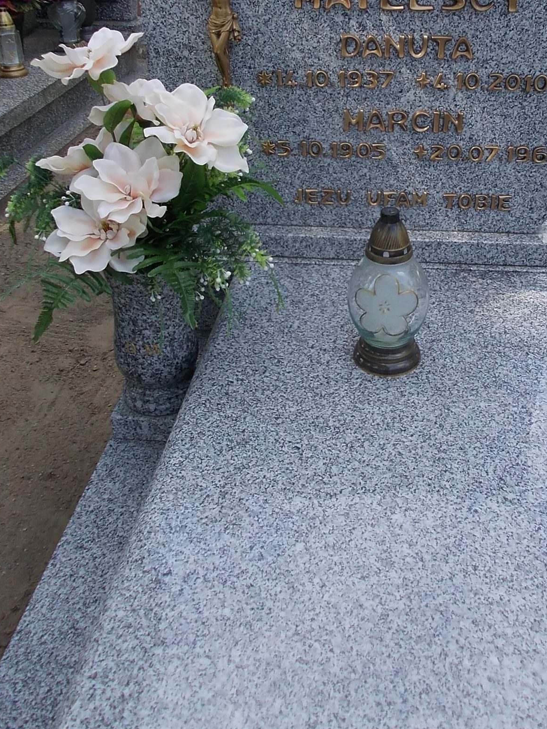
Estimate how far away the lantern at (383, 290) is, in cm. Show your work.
Endpoints: (387, 206), (387, 375)
Physical span ≈ 28.3 cm
Apparent span = 375 - 206 = 169 px
Focal length ≈ 790 px
Depth = focal length × physical span / apparent span = 790 × 28.3 / 169 = 132.3 cm
